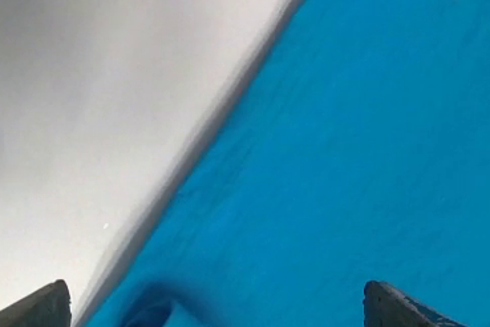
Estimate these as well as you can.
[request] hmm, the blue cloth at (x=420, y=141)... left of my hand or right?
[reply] right
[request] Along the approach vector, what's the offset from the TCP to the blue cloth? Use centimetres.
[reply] 10.7
